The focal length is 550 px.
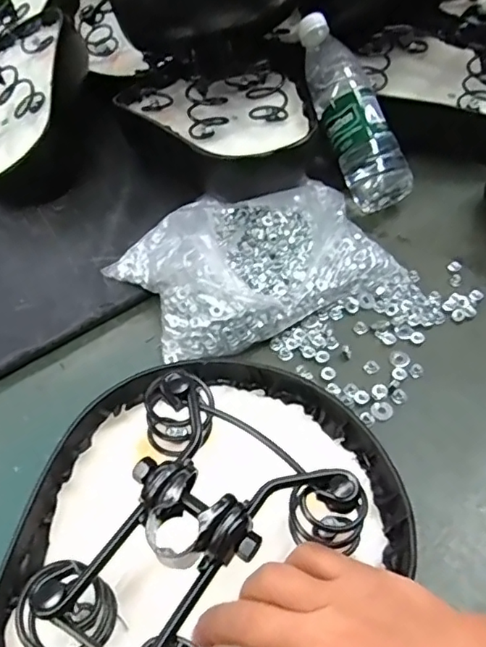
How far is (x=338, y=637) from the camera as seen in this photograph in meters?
0.254

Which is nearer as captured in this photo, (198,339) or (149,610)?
(149,610)

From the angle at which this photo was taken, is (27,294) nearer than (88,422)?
No

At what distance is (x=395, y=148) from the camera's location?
0.586 m

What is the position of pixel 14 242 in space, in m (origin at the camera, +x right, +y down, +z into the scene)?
(-0.248, -0.088, 0.595)

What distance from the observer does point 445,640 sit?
254 mm

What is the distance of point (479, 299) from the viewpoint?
514 mm

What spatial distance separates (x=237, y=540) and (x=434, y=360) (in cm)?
28.2

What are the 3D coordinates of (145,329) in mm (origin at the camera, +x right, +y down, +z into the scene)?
(-94, 6, 526)

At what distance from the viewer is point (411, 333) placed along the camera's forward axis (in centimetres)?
49.7

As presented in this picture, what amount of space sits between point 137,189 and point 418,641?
0.530 metres

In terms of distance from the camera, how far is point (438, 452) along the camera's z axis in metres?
0.423

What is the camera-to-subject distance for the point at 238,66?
58.9 centimetres

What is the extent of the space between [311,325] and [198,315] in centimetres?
10.7

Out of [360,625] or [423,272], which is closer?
[360,625]

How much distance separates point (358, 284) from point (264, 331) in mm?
106

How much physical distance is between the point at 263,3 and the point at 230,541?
50.1 centimetres

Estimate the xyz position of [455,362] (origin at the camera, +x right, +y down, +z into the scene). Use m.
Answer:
(0.185, 0.034, 0.477)

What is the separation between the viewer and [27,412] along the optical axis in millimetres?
472

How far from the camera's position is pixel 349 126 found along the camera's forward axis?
0.583m

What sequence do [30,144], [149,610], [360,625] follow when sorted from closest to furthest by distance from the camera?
[360,625], [149,610], [30,144]

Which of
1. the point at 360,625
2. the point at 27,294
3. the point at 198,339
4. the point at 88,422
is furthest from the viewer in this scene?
the point at 27,294

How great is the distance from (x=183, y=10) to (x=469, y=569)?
0.521 meters
